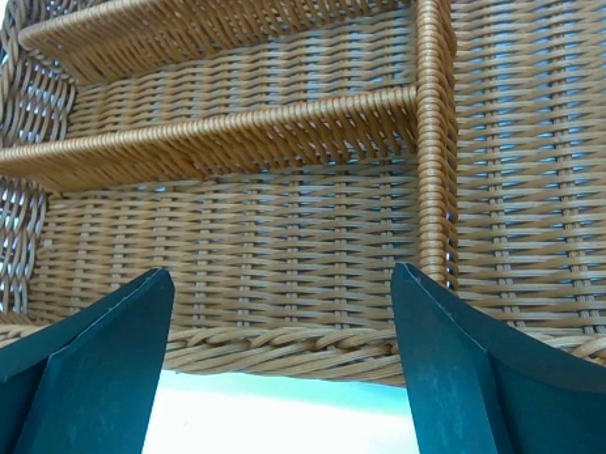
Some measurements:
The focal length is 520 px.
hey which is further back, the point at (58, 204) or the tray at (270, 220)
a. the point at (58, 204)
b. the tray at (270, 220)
a. the point at (58, 204)
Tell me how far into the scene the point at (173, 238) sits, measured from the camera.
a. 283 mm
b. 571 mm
a. 283 mm
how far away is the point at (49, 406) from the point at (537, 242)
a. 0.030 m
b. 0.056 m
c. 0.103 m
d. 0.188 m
d. 0.188 m
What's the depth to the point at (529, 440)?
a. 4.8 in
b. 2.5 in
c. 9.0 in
b. 2.5 in
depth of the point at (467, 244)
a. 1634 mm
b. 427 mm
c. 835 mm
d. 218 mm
d. 218 mm
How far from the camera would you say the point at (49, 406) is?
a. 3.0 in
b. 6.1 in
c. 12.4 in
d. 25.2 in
a. 3.0 in
